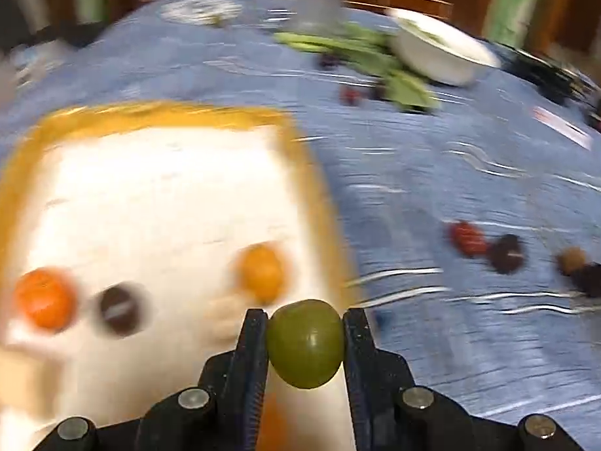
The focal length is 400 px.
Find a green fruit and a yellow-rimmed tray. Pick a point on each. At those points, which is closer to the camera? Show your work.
Green fruit: at (306, 331), depth ≈ 10.6 cm
Yellow-rimmed tray: at (149, 195), depth ≈ 26.3 cm
Compare the depths: 10.6 < 26.3
Closer to the camera: green fruit
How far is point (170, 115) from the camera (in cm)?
28.1
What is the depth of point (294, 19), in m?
0.493
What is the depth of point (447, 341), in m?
0.198
